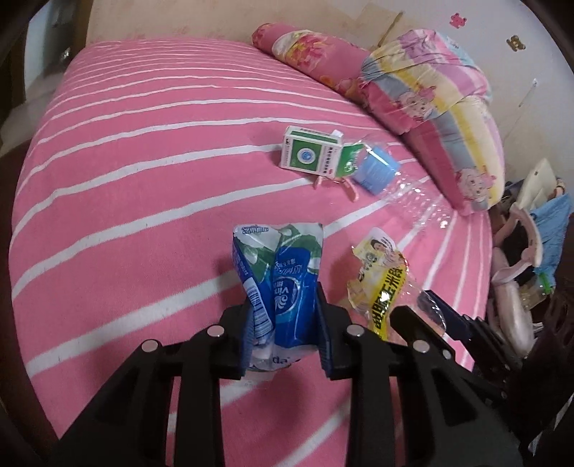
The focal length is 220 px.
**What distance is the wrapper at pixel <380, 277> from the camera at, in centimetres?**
14.9

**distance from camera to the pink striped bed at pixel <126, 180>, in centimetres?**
15.7

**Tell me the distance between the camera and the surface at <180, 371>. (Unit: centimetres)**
6.3

